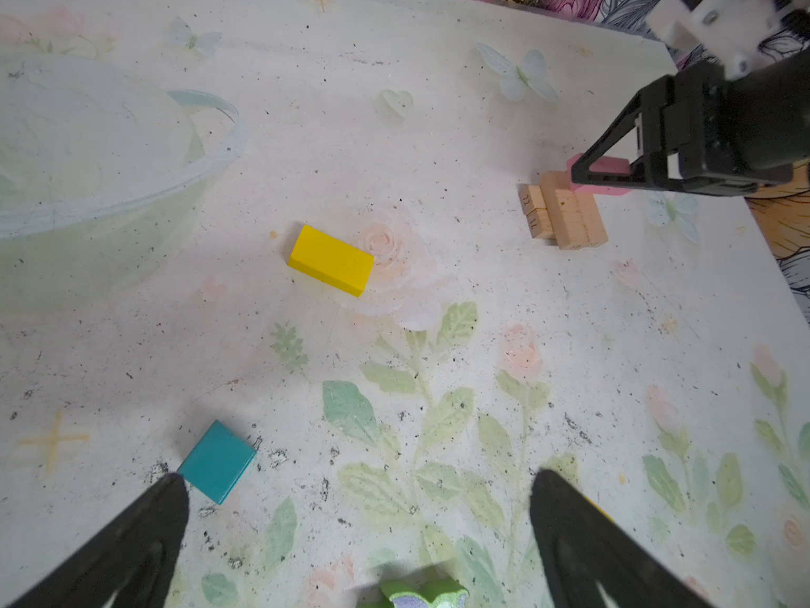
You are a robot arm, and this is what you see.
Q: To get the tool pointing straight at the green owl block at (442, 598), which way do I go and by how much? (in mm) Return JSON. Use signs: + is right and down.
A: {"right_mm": 51, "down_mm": 167}
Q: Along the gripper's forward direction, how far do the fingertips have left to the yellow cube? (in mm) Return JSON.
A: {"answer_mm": 190}
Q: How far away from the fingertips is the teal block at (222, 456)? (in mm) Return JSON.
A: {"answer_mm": 132}
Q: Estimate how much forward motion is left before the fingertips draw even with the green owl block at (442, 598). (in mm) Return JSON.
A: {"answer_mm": 54}
